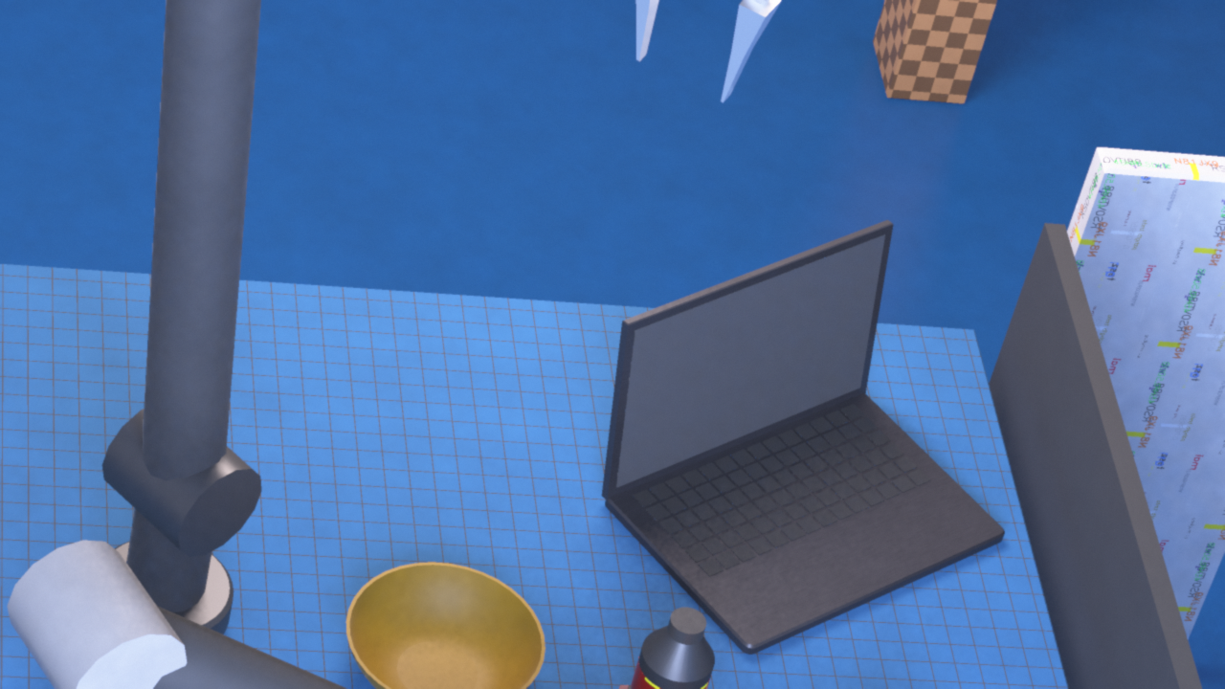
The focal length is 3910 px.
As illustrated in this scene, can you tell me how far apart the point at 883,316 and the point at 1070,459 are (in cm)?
154.0

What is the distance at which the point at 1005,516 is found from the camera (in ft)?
11.62

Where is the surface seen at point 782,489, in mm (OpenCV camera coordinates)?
(152, 130, 3495)

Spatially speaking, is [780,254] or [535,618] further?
[780,254]

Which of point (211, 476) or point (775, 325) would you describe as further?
point (775, 325)

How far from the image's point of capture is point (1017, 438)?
3698mm

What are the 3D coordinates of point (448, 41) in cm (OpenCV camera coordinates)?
(-22.4, -41.3, 533.0)

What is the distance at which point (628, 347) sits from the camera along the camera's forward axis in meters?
3.35

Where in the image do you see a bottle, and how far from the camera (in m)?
(676, 655), 3.180 m

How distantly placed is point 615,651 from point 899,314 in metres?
1.82

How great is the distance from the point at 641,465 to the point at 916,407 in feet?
1.04

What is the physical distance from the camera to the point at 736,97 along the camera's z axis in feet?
17.59

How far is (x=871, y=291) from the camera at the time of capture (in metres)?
3.54

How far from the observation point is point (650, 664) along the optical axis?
3.19 metres

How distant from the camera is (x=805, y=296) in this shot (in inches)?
136.88

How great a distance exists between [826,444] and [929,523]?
4.90 inches

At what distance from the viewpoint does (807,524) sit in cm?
346.5

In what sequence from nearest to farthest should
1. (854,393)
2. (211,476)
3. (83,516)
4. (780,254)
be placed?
(211,476), (83,516), (854,393), (780,254)
